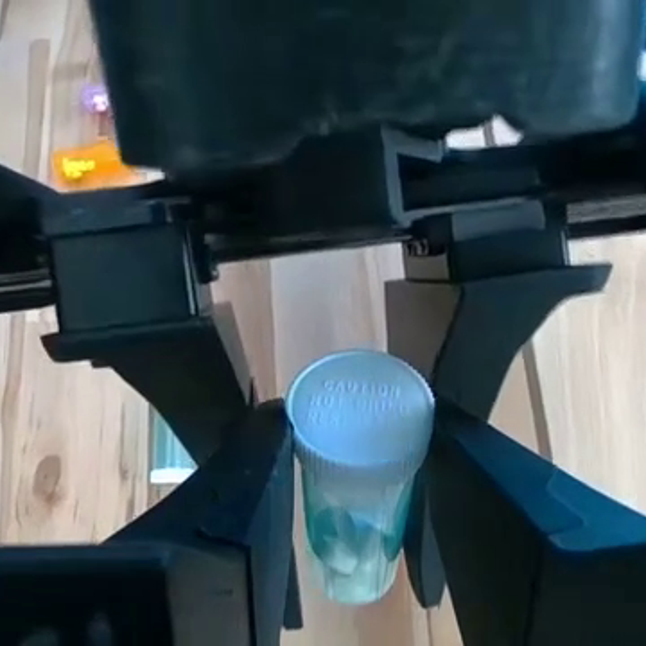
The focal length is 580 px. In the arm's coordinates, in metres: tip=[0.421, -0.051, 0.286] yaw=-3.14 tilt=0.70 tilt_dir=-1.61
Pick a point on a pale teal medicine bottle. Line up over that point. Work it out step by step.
Pale teal medicine bottle: at (352, 512)
Going straight down, the gripper lands at: (362, 422)
Offset right in the picture ≈ -0.002 m
Offset up in the picture ≈ -0.016 m
Picture right, in the arm's axes = (cos(yaw), sin(yaw)) = (cos(-3.14), sin(-3.14)) = (-1.000, -0.002)
Picture up, in the arm's axes = (-sin(yaw), cos(yaw)) = (0.002, -1.000)
Move = offset right × picture right + offset up × picture up = -0.002 × (-1.000, -0.002) + (-0.016) × (0.002, -1.000) = (0.002, 0.016) m
Target = tip + move = (0.421, -0.051) + (0.002, 0.016) = (0.423, -0.035) m
Length of the move = √(0.002² + 0.016²) = 0.016 m
Lined up before the move (within 0.02 m)? 0.016 < 0.02, so yes
